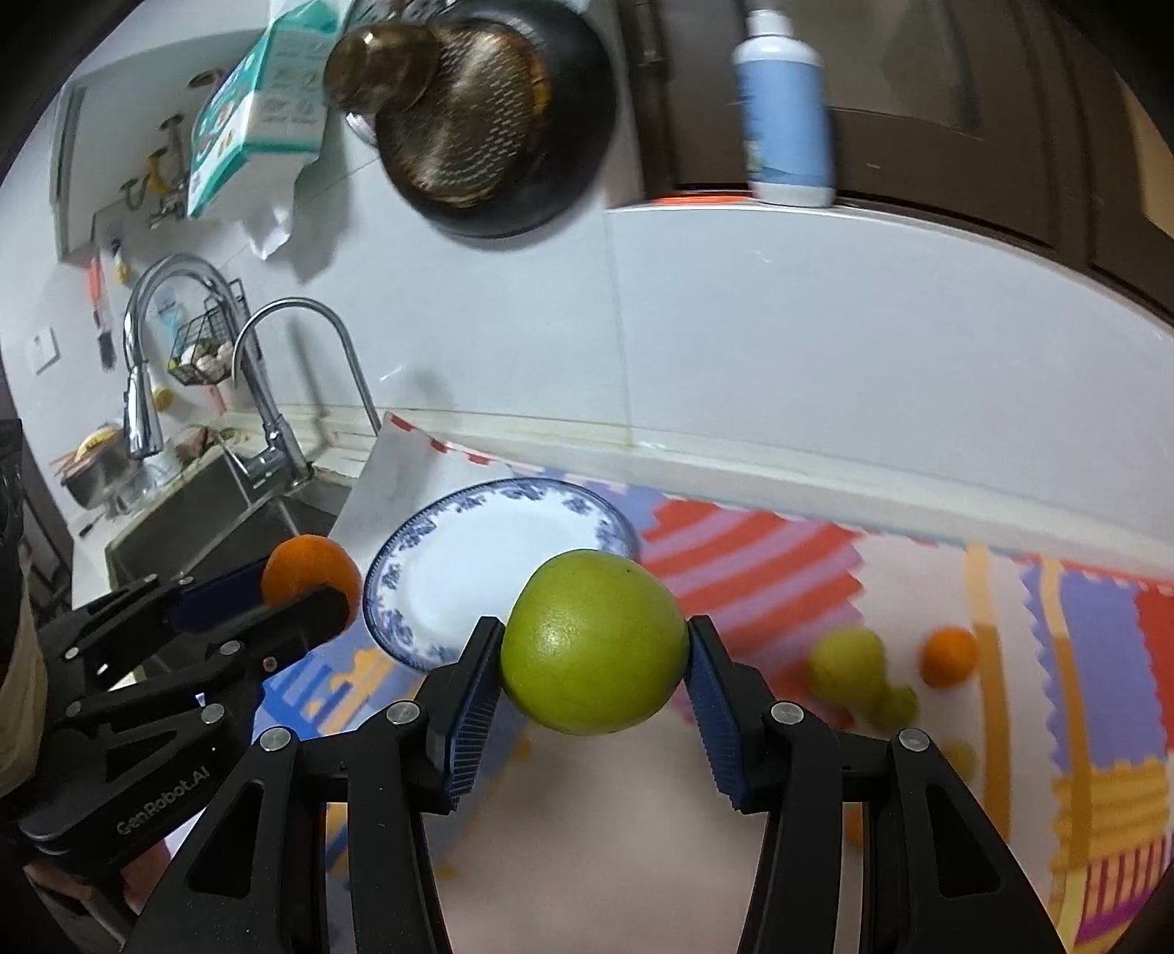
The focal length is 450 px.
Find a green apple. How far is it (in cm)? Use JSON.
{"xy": [593, 643], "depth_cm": 9.0}
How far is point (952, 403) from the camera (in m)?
0.246
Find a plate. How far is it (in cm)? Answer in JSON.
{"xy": [470, 566], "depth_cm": 35.9}
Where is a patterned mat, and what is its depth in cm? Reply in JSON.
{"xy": [771, 566], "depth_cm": 32.0}
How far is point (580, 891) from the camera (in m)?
0.161
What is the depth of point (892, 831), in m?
0.045
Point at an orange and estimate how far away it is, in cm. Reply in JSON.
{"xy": [309, 577], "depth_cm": 14.0}
